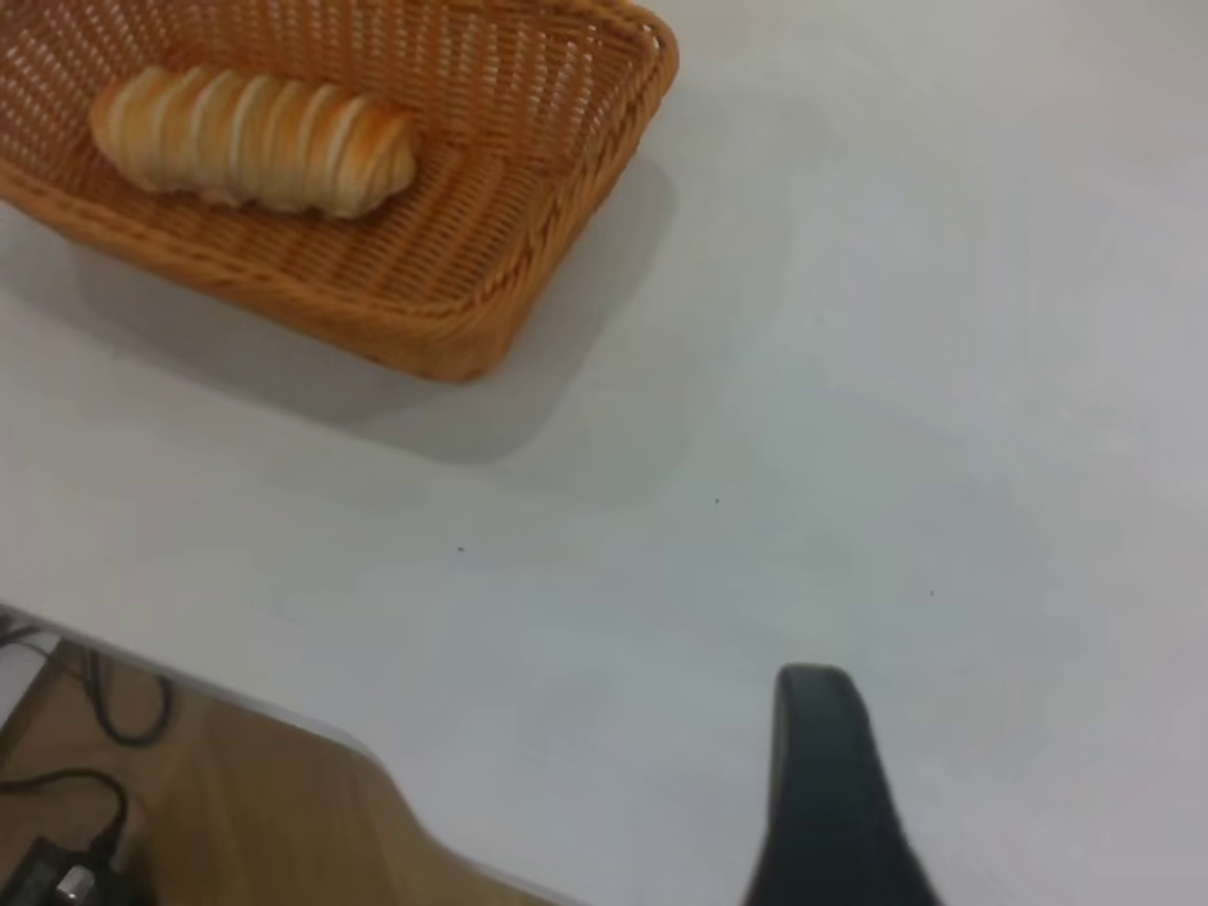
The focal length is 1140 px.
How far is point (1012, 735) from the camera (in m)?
0.434
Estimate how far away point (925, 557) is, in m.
0.471
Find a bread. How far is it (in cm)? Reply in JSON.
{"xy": [229, 136], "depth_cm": 51.3}
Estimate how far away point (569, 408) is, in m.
0.508
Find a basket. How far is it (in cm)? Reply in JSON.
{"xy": [531, 95], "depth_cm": 54.7}
